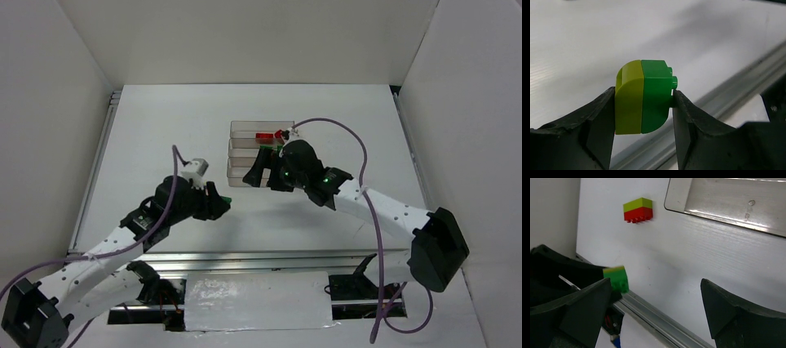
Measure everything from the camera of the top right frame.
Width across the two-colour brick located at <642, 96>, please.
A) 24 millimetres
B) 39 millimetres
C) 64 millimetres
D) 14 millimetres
B) 39 millimetres
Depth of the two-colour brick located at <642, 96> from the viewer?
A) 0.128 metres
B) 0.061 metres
A) 0.128 metres
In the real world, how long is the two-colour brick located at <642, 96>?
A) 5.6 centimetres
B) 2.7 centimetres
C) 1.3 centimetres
A) 5.6 centimetres
